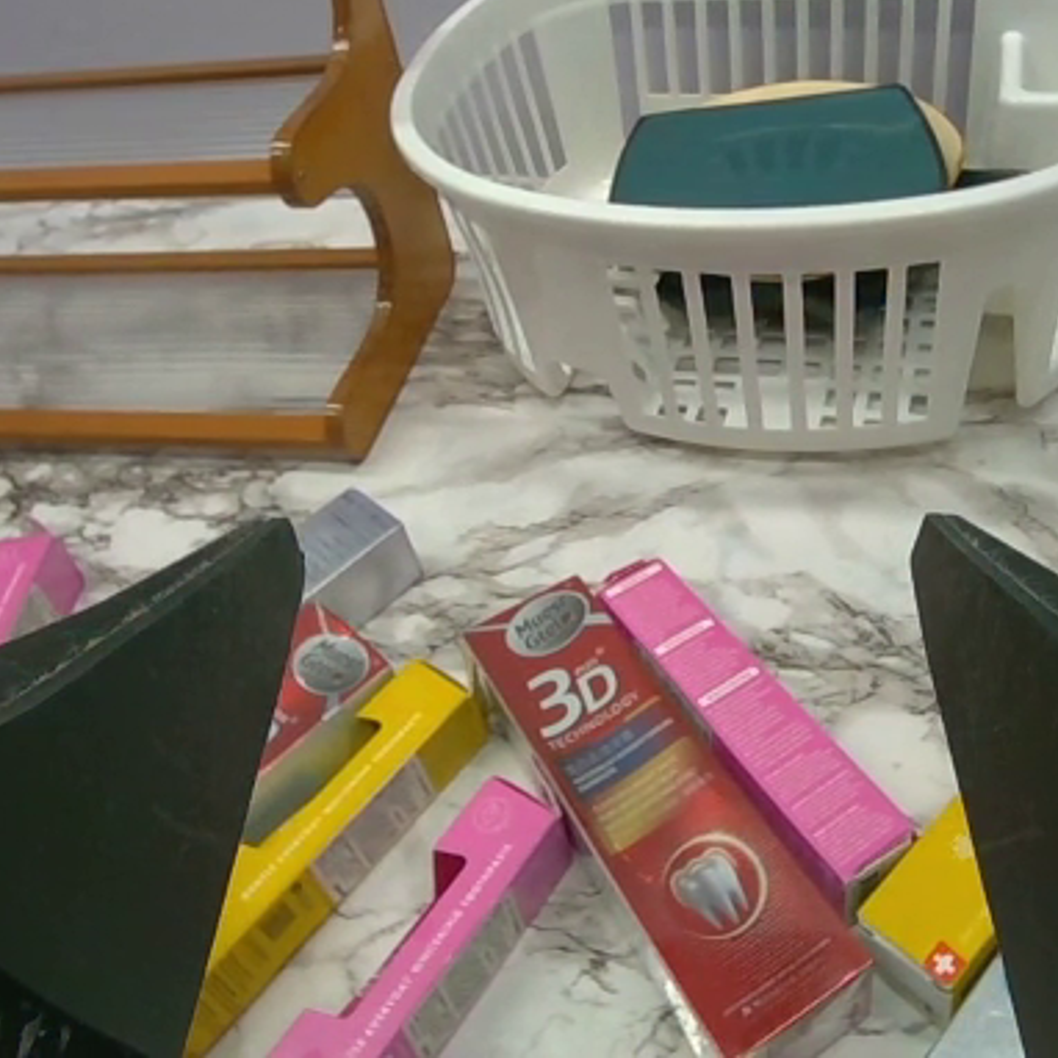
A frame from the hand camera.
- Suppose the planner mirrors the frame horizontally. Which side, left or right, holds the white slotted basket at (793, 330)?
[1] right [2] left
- 2
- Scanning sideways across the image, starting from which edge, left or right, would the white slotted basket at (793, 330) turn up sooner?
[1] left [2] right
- 2
